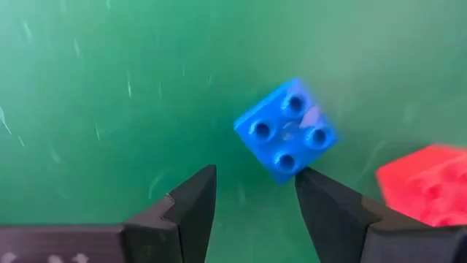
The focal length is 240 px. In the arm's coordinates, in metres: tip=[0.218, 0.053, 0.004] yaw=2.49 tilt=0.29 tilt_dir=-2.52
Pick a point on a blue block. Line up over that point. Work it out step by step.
Blue block: at (284, 130)
Spot straight below the gripper: (252, 169)
Offset right in the image: about 0.009 m
Offset up in the image: about 0.022 m
Image right, in the arm's axes = (cos(yaw), sin(yaw)) = (cos(2.49), sin(2.49)) = (-0.795, 0.606)
Image up, in the arm's axes = (-sin(yaw), cos(yaw)) = (-0.606, -0.795)
Move = offset right * image right + offset up * image up = 0.009 * (-0.795, 0.606) + 0.022 * (-0.606, -0.795) = (-0.020, -0.012) m
Goal = tip + move = (0.218, 0.053) + (-0.020, -0.012) = (0.198, 0.041) m
Distance to move = sqrt((-0.020)^2 + (-0.012)^2) = 0.023 m
Already lined up (within 0.02 m)? 0.023 >= 0.02, so no
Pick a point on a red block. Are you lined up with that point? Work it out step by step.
Red block: at (422, 180)
Spot straight below the gripper: (252, 169)
Offset right in the image: about 0.073 m
Offset up in the image: about -0.001 m
Image right, in the arm's axes = (cos(yaw), sin(yaw)) = (cos(2.49), sin(2.49)) = (-0.795, 0.606)
Image up, in the arm's axes = (-sin(yaw), cos(yaw)) = (-0.606, -0.795)
Move = offset right * image right + offset up * image up = 0.073 * (-0.795, 0.606) + (-0.001) * (-0.606, -0.795) = (-0.057, 0.045) m
Goal = tip + move = (0.218, 0.053) + (-0.057, 0.045) = (0.161, 0.098) m
Distance to move = sqrt((-0.057)^2 + 0.045^2) = 0.073 m
Lined up (within 0.02 m)? 0.073 >= 0.02, so no
